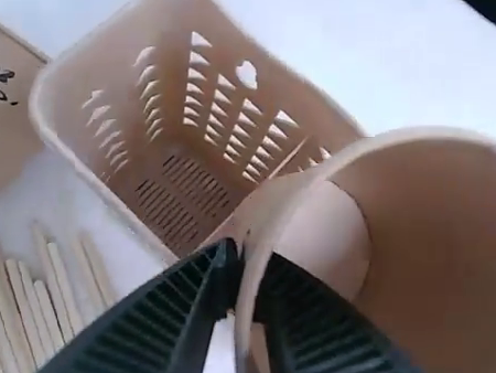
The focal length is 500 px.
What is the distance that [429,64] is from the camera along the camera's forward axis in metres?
0.352

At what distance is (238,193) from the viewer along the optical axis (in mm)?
311

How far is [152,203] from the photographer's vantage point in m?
0.303

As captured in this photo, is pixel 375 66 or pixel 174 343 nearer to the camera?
pixel 174 343

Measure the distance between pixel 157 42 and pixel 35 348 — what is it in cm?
18.7

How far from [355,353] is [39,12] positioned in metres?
0.305

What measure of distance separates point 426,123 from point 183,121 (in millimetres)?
173

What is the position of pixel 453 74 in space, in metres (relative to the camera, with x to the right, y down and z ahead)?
(0.148, -0.081, 0.354)

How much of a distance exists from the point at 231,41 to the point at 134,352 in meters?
0.131

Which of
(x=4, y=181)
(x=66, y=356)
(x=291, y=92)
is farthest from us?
(x=4, y=181)

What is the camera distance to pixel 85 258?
0.961ft

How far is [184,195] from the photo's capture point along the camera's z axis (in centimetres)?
30.6

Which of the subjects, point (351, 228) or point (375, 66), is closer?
point (351, 228)

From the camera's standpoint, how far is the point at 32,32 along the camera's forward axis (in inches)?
12.30

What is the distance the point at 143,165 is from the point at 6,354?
0.418ft

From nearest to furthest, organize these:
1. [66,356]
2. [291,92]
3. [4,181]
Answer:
1. [66,356]
2. [291,92]
3. [4,181]

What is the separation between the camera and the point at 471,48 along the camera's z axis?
360 millimetres

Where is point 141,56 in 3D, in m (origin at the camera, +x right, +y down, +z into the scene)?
(-0.043, -0.053, 0.203)

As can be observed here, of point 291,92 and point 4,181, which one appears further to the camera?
point 4,181

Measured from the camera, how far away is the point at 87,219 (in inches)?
11.72

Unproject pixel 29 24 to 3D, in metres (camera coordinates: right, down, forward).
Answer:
(-0.136, -0.101, 0.313)

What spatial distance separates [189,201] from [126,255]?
4.8cm

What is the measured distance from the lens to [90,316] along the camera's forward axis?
0.290 meters
